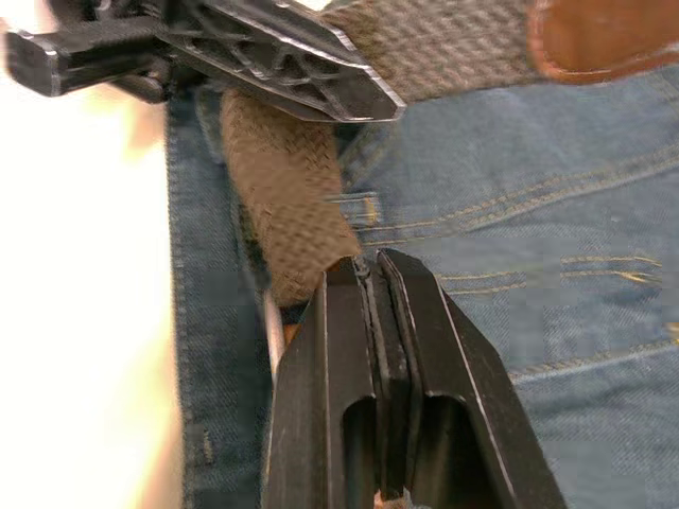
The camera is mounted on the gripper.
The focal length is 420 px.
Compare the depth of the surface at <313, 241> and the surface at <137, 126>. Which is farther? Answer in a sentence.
Of the surface at <313, 241> and the surface at <137, 126>, the more remote from the camera is the surface at <137, 126>.
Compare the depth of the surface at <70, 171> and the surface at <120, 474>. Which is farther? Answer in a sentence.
Of the surface at <70, 171> and the surface at <120, 474>, the more remote from the camera is the surface at <70, 171>.
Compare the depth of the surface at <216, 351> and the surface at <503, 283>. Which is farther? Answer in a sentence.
Of the surface at <216, 351> and the surface at <503, 283>, the more remote from the camera is the surface at <503, 283>.
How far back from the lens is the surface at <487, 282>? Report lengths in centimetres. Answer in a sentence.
The range from the camera to the surface at <487, 282> is 17 centimetres.
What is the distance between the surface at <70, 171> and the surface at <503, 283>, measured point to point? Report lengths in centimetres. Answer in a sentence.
The 3D distance between the surface at <70, 171> and the surface at <503, 283> comes to 19 centimetres.
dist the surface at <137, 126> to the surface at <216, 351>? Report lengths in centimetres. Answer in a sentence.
Between the surface at <137, 126> and the surface at <216, 351>, the distance is 12 centimetres.
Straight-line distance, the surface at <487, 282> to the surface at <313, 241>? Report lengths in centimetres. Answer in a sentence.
The Euclidean distance from the surface at <487, 282> to the surface at <313, 241> measures 8 centimetres.
